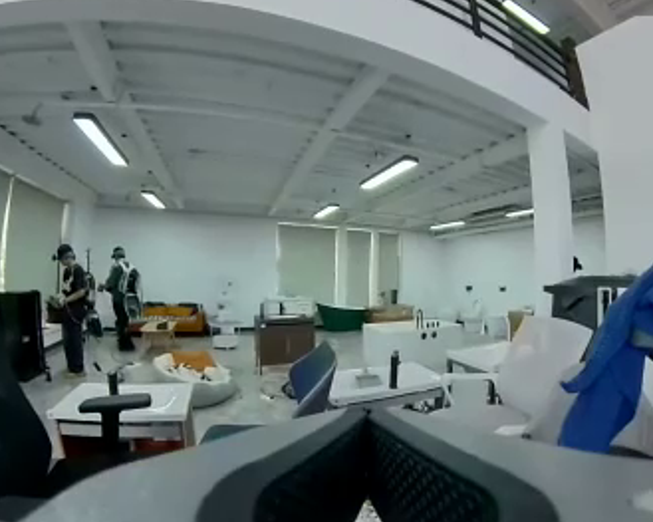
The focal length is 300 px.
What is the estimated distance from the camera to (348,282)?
5.045 meters

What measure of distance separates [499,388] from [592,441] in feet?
4.163

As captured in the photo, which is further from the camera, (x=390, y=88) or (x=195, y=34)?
(x=390, y=88)

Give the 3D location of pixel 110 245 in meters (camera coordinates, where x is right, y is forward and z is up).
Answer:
(-3.778, 4.737, 0.289)

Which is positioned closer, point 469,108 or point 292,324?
point 469,108

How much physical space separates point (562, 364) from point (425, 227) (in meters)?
4.199

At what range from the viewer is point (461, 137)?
289.4 cm

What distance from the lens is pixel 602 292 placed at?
127.5 cm

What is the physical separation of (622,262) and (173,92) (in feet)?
14.125

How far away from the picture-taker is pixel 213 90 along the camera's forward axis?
2298 mm

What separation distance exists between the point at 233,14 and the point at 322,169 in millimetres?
2976

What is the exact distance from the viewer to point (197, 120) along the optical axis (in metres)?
2.775

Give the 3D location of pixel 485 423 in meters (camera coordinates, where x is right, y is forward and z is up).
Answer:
(0.663, 1.072, -0.697)

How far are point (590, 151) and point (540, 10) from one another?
1.791 metres

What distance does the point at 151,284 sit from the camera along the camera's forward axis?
4891mm

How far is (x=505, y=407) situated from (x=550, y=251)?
4.718ft

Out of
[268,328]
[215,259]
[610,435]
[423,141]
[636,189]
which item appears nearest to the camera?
[610,435]

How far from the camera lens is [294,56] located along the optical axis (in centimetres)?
188.1

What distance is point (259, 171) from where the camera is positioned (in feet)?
13.916

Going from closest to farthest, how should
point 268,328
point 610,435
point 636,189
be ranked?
1. point 610,435
2. point 636,189
3. point 268,328

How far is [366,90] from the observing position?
2022mm

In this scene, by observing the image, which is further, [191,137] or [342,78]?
[191,137]

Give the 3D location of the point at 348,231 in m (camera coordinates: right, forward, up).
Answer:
(0.368, 5.092, 0.511)
